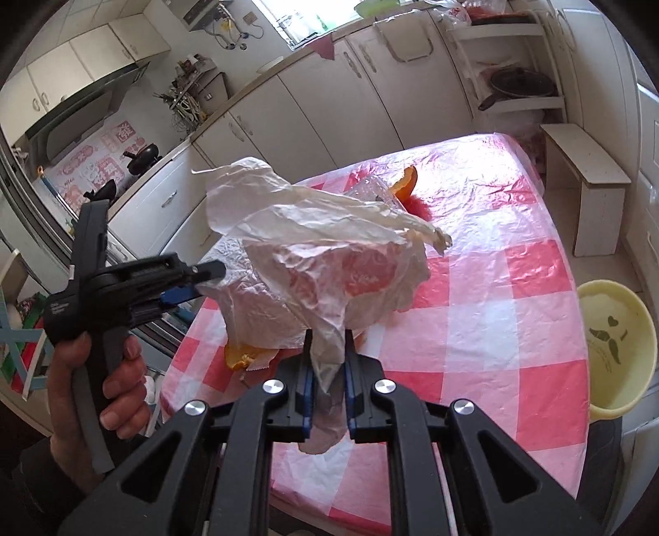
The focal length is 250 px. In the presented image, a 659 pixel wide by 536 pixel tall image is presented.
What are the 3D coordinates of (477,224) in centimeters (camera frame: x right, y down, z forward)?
(15.2, -5.3, 22.5)

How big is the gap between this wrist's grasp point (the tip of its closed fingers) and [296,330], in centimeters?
9.0

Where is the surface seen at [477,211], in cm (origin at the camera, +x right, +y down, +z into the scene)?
(16.1, -7.0, 23.5)

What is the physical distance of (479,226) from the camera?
0.730 ft

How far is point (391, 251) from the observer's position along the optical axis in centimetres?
10.0

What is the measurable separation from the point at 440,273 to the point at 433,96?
1.01 m

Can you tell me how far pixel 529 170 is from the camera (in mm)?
234

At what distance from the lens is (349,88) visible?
88.8cm

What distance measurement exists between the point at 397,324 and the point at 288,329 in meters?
0.09

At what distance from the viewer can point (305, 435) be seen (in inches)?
2.56

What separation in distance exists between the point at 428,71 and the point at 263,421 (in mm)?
1169

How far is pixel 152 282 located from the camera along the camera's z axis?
15.2 centimetres

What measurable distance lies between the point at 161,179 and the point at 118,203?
305 mm

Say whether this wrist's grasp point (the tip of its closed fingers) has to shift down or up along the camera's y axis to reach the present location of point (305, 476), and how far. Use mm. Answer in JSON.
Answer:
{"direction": "down", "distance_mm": 116}

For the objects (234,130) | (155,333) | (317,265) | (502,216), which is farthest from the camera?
(234,130)

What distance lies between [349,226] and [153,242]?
1.38 m

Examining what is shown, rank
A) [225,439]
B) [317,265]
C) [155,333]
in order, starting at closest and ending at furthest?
[225,439] < [317,265] < [155,333]

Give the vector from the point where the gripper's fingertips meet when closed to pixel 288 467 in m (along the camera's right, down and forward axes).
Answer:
(-0.035, 0.117, 0.030)

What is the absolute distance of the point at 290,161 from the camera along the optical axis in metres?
1.31

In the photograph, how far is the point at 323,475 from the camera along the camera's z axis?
14.4 cm

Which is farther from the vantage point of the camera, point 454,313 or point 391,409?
point 454,313

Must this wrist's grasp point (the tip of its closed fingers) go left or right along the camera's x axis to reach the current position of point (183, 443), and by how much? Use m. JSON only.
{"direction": "left", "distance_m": 0.039}

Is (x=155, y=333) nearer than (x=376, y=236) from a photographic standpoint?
No

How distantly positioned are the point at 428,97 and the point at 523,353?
109.8cm

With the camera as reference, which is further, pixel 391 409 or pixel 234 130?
pixel 234 130

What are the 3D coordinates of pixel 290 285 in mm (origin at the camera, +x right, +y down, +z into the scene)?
(-14, 4, 94)

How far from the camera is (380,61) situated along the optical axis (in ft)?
2.44
